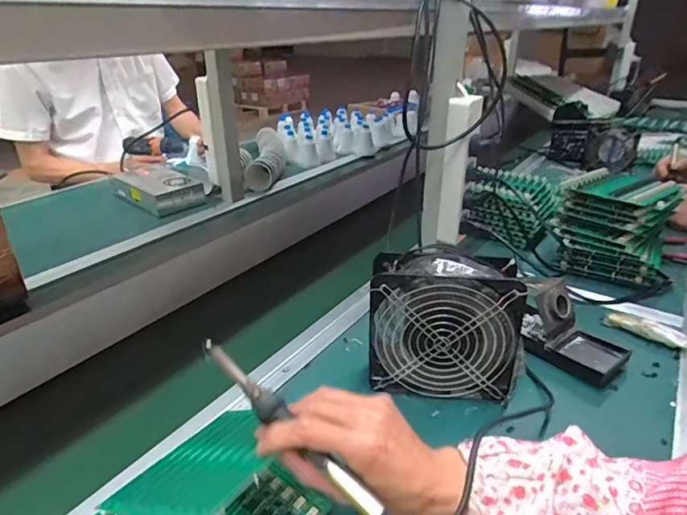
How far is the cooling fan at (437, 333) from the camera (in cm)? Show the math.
Edges: (368, 323), (521, 323)
Actual size ≈ 16.2 cm
Size in pixels = 521 - 368 = 153 px
Focal length ≈ 470 px
Depth = focal length × actual size / size in pixels = 470 × 16.2 / 153 = 49.8 cm
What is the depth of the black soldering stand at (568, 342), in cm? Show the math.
Edges: (521, 278), (616, 377)
Actual size ≈ 16.2 cm
Size in pixels = √((616 - 521)² + (377 - 278)²) = 137 px
Depth = focal length × actual size / size in pixels = 470 × 16.2 / 137 = 55.6 cm
